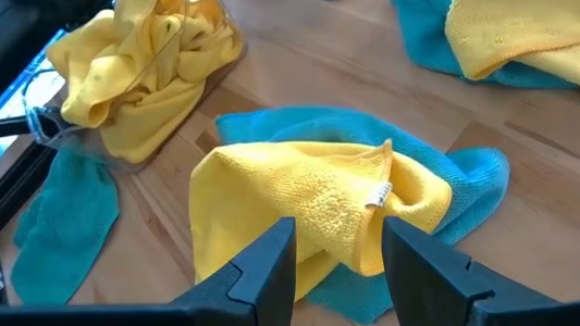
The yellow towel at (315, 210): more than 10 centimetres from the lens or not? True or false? True
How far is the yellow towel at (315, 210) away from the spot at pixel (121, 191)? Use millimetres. 323 millimetres or so.
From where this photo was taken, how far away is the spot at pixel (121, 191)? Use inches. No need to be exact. The camera is 18 inches from the spot at pixel (121, 191).
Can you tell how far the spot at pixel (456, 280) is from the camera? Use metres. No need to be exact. The camera is 0.06 metres from the spot at pixel (456, 280).
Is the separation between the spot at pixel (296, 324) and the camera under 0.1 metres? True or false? False
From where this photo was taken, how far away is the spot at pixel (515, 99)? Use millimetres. About 263 millimetres from the camera.
